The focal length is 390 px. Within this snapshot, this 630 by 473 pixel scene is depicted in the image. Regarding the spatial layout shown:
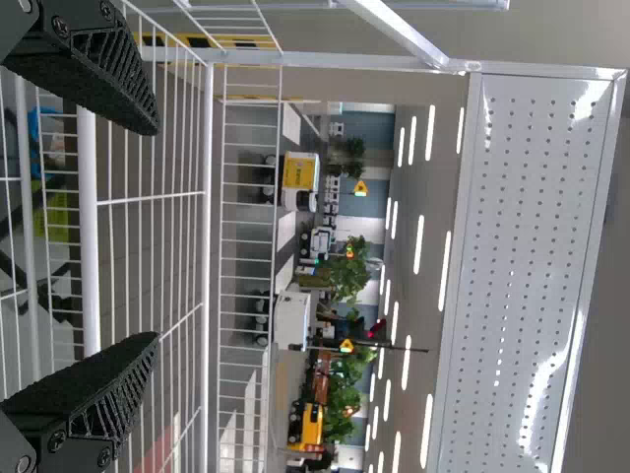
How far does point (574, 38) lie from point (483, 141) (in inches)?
49.21

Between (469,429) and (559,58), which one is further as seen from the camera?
(559,58)

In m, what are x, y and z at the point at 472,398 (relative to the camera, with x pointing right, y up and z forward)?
(0.228, -0.239, 0.552)

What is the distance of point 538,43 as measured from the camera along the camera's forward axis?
137.7 cm

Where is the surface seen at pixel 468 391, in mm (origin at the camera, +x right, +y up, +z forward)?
(221, -228, 551)

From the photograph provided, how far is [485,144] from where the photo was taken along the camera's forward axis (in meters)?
0.502

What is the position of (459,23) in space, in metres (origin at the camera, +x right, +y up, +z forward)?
(0.528, 0.763, 1.396)

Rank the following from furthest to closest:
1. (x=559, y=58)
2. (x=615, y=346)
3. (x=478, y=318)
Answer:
(x=615, y=346)
(x=559, y=58)
(x=478, y=318)

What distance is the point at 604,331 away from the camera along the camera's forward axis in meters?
2.207

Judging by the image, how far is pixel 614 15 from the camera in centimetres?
133.9

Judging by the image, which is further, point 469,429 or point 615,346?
point 615,346

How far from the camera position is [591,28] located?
135.2 cm

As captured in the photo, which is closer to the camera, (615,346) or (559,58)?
(559,58)

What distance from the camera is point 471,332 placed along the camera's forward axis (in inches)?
21.24

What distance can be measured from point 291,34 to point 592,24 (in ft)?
3.512

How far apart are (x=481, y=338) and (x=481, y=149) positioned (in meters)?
0.260

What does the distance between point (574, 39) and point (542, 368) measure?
4.411 ft

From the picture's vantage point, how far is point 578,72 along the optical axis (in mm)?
482

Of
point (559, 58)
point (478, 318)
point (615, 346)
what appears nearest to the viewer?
point (478, 318)

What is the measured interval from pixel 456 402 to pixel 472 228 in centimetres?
25.4

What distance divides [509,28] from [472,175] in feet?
3.945

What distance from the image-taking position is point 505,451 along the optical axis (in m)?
0.562

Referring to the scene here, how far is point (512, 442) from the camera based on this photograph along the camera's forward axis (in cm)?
55.9
